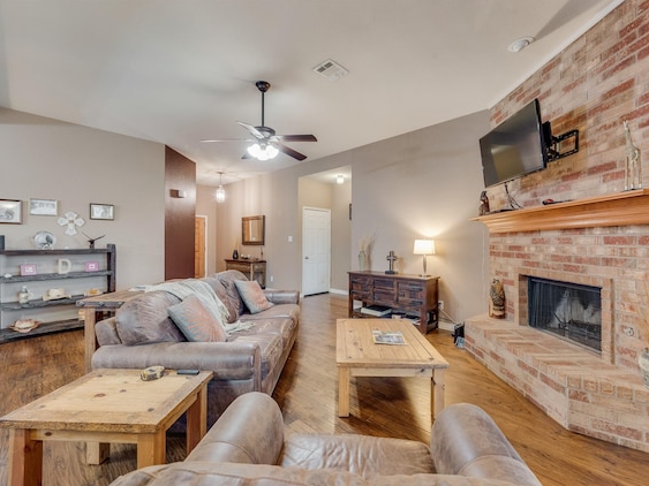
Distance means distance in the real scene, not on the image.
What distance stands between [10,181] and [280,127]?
3.44 m

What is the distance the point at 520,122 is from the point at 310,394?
291 centimetres

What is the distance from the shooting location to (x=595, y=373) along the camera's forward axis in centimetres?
191

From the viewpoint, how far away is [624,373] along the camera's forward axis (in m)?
1.90

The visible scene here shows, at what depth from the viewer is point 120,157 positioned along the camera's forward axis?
463 cm

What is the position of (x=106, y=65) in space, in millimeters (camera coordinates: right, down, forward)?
(-2006, -1641, 2795)

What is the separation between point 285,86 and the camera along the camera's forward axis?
3120 mm

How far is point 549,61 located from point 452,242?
6.94ft

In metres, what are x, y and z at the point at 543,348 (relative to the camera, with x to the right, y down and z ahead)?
(1.74, 0.84, 2.36)

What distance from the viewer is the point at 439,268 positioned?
4.12 m

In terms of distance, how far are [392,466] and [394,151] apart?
169 inches

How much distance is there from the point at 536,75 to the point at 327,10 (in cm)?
211

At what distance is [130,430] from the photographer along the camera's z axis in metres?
1.14

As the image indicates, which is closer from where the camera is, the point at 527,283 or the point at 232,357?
the point at 232,357

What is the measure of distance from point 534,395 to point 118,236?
542cm

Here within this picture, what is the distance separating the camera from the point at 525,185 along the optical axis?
298cm

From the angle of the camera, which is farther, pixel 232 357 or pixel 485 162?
pixel 485 162

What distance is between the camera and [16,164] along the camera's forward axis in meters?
3.86

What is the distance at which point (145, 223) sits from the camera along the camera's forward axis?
16.1 feet

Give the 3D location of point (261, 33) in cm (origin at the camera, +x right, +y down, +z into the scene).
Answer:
(-49, -162, 233)

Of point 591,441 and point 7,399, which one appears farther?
point 7,399

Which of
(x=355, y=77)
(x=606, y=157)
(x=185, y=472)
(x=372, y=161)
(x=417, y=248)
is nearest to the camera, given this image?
(x=185, y=472)

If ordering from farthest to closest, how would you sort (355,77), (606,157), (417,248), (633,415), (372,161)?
(372,161) > (417,248) > (355,77) > (606,157) > (633,415)
